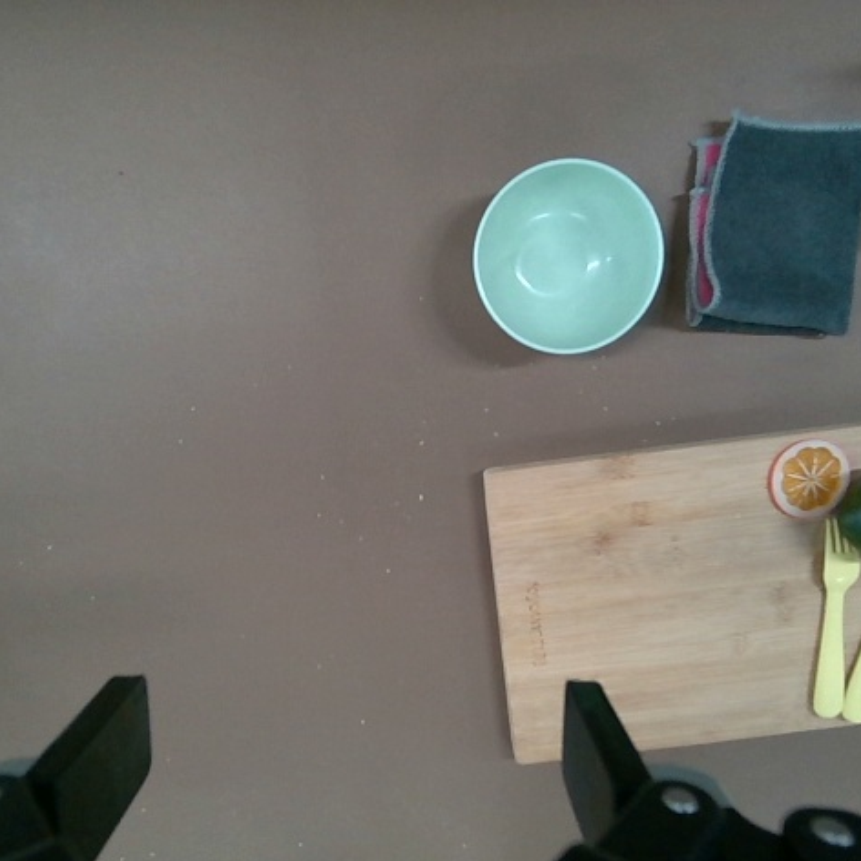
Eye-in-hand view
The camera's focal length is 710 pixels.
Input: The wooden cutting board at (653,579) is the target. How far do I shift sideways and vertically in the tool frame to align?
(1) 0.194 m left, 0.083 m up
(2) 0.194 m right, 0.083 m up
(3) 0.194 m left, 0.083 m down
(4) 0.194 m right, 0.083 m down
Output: 4
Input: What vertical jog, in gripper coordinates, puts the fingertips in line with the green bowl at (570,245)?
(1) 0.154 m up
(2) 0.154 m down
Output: 1
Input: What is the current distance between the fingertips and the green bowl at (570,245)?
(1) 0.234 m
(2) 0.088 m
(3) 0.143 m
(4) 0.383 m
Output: 4
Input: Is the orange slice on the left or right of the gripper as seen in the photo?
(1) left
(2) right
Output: 2
